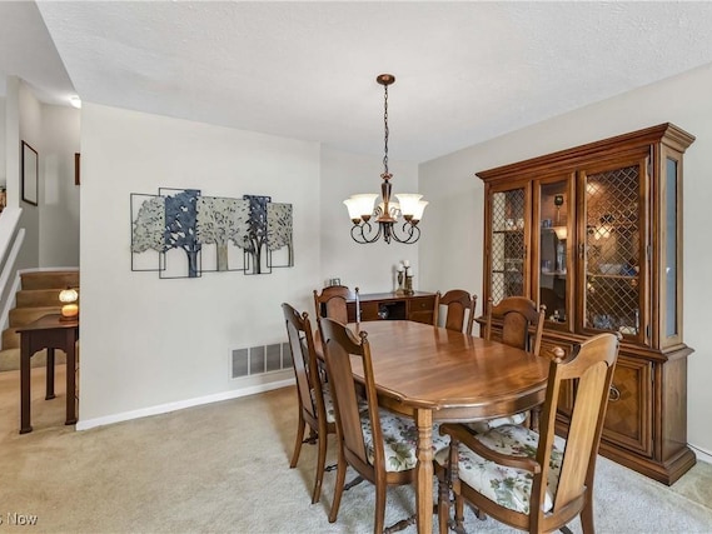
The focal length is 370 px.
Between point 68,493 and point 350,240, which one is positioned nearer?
point 68,493

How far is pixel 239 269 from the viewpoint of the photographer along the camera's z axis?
3565 mm

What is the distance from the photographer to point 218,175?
3.45 metres

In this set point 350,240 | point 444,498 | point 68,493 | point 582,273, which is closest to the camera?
point 444,498

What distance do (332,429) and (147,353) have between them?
2.01 meters

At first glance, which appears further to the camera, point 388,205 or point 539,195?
point 539,195

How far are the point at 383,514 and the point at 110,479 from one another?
1721 millimetres

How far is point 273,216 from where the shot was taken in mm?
3686

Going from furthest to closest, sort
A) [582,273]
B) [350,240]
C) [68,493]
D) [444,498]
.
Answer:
1. [350,240]
2. [582,273]
3. [68,493]
4. [444,498]

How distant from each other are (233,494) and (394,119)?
2.97 metres

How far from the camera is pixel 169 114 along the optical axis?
3185mm

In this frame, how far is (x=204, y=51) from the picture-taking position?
7.21 ft

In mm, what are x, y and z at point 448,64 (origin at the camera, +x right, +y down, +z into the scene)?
(570, -1244, 2280)

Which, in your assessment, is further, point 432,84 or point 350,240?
point 350,240

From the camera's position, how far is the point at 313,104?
292cm

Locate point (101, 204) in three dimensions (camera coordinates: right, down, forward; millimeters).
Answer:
(-2013, -497, 3038)

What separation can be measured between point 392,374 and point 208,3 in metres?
1.94

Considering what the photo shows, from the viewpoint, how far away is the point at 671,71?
234cm

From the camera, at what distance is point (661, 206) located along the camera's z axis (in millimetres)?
2195

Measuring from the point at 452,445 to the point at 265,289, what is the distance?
2581mm

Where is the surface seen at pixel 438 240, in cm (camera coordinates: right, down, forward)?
(100, -32, 448)

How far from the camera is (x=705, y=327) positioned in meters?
2.27

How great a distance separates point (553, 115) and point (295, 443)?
328cm
